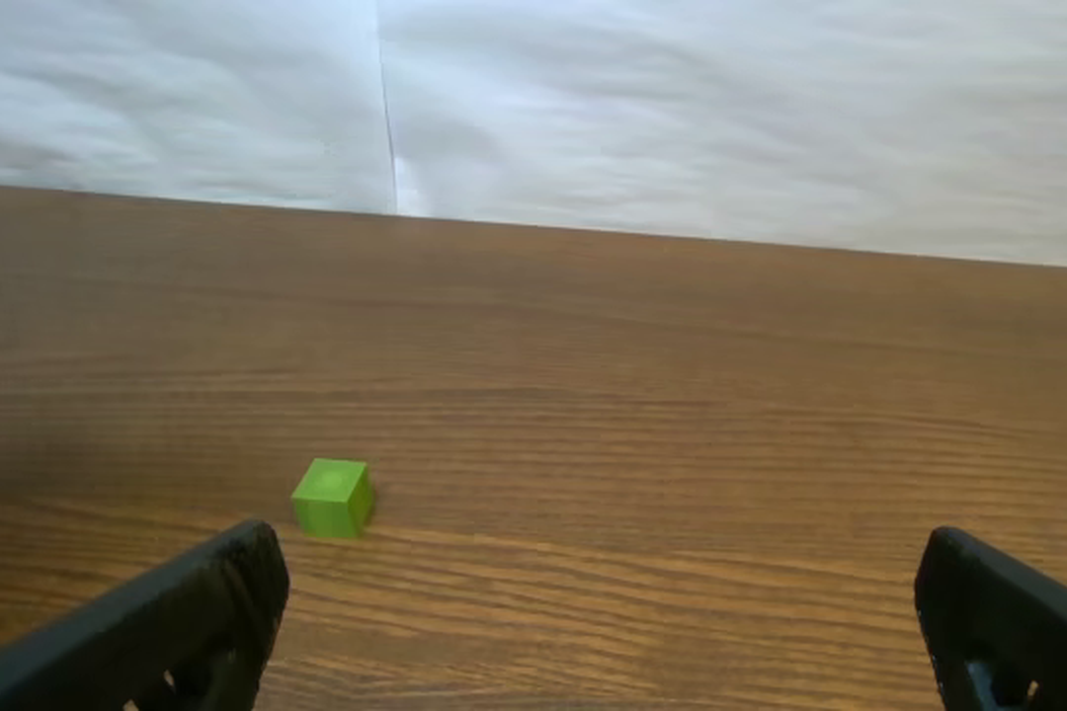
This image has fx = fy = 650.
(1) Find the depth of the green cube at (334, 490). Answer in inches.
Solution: ~12.0 in
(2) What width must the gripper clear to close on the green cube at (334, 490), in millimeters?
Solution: ~35 mm
